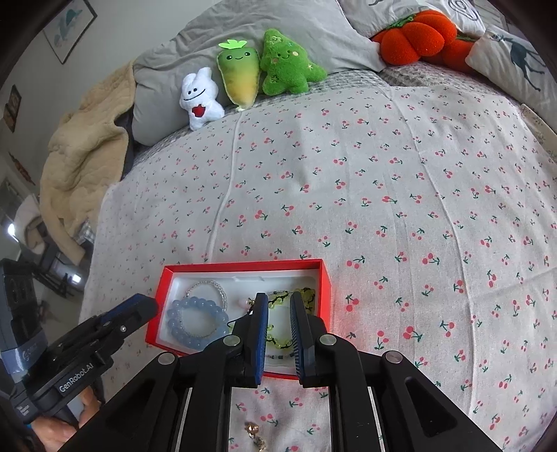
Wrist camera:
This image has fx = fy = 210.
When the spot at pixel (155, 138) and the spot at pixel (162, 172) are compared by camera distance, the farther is the spot at pixel (155, 138).
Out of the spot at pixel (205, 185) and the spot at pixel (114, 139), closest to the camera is the spot at pixel (205, 185).
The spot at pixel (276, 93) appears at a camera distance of 0.445 m.
